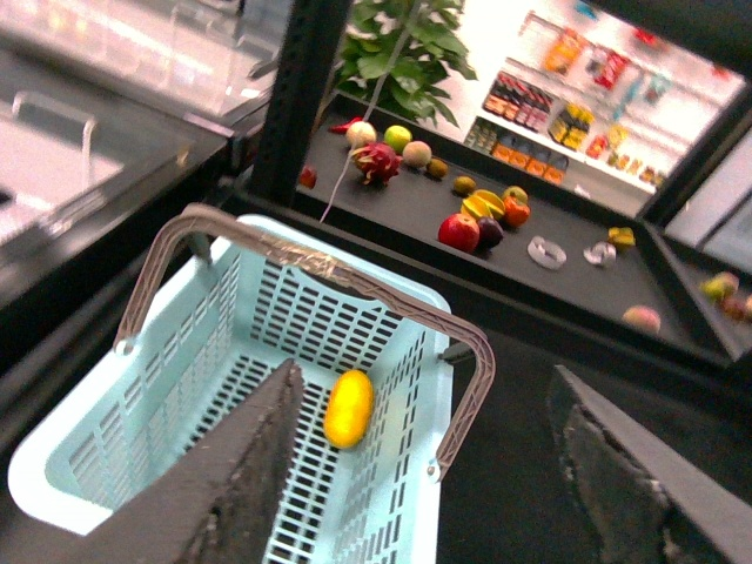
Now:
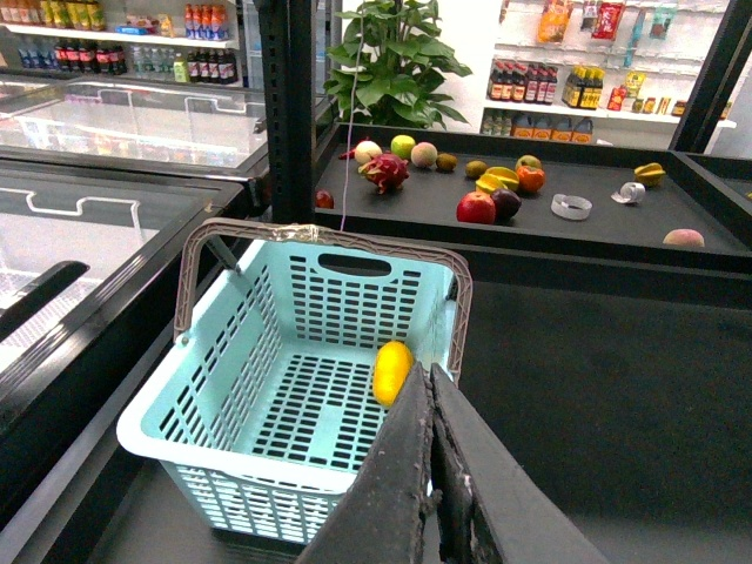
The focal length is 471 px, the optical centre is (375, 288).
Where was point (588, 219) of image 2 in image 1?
[559, 270]
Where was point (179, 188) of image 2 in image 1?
[151, 123]
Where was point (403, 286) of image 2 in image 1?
[385, 316]
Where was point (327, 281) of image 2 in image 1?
[302, 288]
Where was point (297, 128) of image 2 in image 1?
[306, 97]
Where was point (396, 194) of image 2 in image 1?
[380, 189]
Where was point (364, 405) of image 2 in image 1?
[309, 436]
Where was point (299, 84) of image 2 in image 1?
[322, 49]
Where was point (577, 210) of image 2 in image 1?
[551, 259]
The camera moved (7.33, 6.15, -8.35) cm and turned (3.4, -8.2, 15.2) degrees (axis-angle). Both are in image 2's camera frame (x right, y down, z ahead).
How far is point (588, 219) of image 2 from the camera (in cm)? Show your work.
Match in image 1: (559, 270)
Lens distortion: small
Without the rotation = (559, 270) rotated by (-3.4, 8.2, -15.2) degrees = (632, 237)
Disparity in x = 632 - 588 = 44 px
Pixels from centre = 632 - 375 = 257 px
Depth = (focal length * move right - pixels from centre * move ahead) / disparity = (471 * 7.33 - 257 * (-8.35)) / 44 = (3452.43 - (-2145.95)) / 44 = 5598.38 / 44 = 127.2 cm
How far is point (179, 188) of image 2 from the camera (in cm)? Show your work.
Match in image 1: (151, 123)
Lens distortion: small
Without the rotation = (151, 123) rotated by (-3.4, 8.2, -15.2) degrees = (202, 213)
Disparity in y = 213 - 188 = 25 px
Pixels from centre = 213 - 288 = -75 px
Depth = (focal length * move down - pixels from centre * move ahead) / disparity = (471 * 6.15 - (-75) * (-8.35)) / 25 = (2896.65 - 626.25) / 25 = 2270.4 / 25 = 90.8 cm
